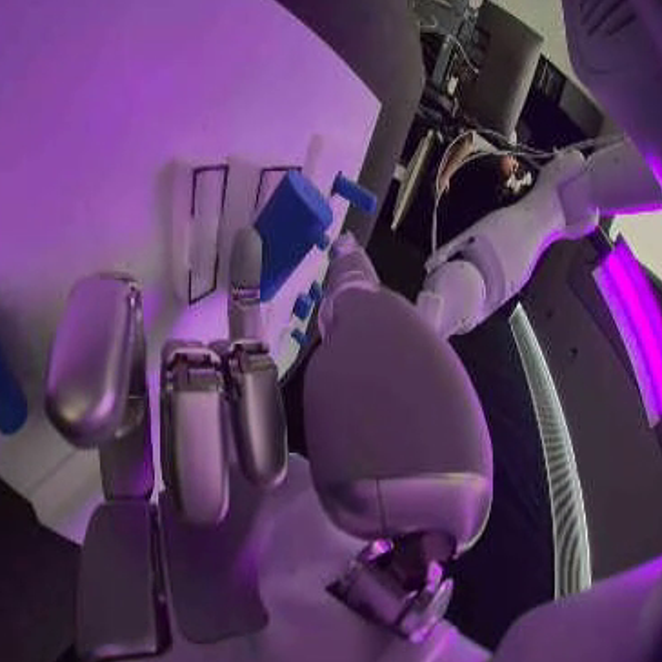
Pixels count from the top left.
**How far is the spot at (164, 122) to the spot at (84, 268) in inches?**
Around 2.1in

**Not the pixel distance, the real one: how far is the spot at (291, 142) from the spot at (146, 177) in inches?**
Around 3.9in

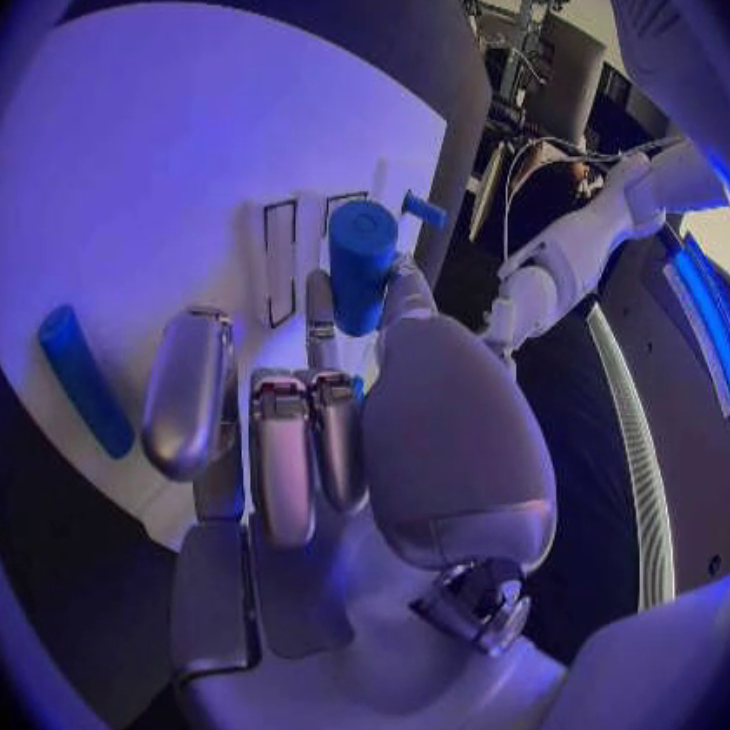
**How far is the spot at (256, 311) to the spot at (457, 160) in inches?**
Around 16.7in

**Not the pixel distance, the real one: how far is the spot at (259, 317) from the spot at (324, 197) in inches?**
Around 2.6in

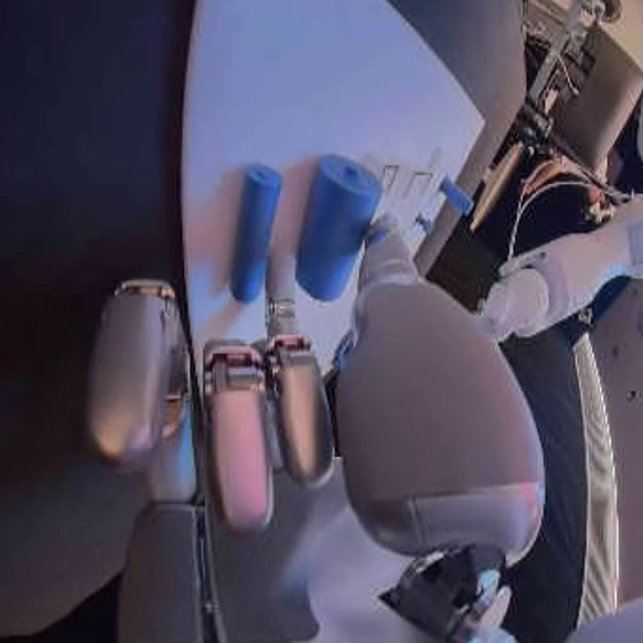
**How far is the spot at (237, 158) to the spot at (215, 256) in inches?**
Around 1.5in

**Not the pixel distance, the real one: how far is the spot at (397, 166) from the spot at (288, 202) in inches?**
Around 3.1in

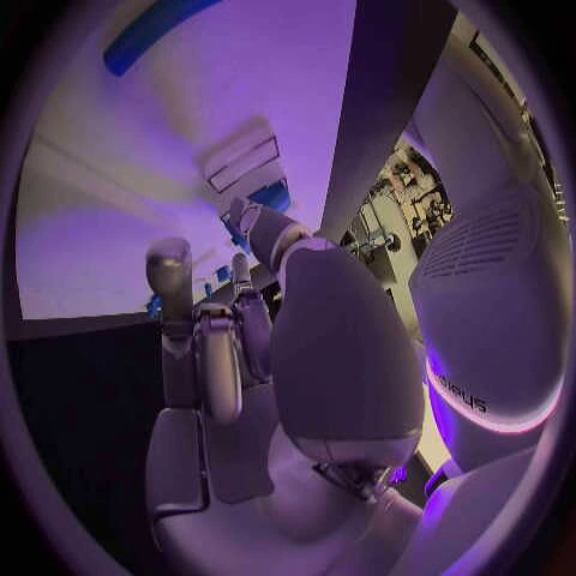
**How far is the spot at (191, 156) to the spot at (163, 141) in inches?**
Around 0.9in

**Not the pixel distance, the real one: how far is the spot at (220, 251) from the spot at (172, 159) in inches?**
Around 5.8in

